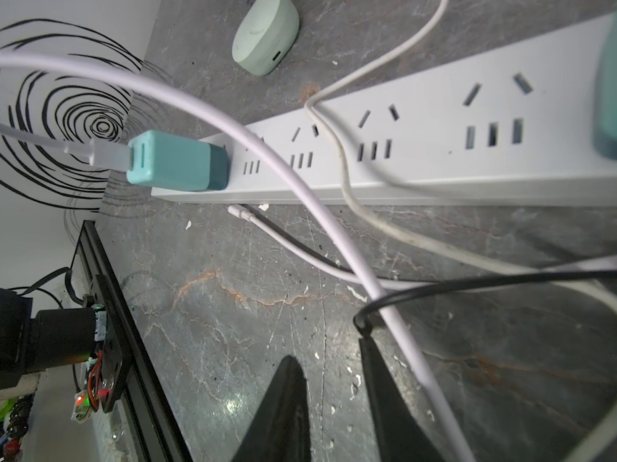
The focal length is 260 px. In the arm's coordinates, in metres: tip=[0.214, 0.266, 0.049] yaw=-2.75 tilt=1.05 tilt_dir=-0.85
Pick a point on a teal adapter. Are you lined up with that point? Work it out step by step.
Teal adapter: at (179, 160)
Going straight down, the gripper lands at: (339, 375)
Error right in the picture ≈ -0.101 m
Error up in the picture ≈ 0.113 m
Picture right, in the arm's axes = (cos(yaw), sin(yaw)) = (cos(-2.75), sin(-2.75)) = (-0.924, -0.382)
Picture up, in the arm's axes = (-sin(yaw), cos(yaw)) = (0.382, -0.924)
Move = error right * picture right + error up * picture up = -0.101 * (-0.924, -0.382) + 0.113 * (0.382, -0.924) = (0.136, -0.066) m
Goal = tip + move = (0.214, 0.266) + (0.136, -0.066) = (0.350, 0.200) m
Length of the move = sqrt(0.136^2 + (-0.066)^2) = 0.151 m
Lined up (within 0.02 m)? 0.151 >= 0.02, so no
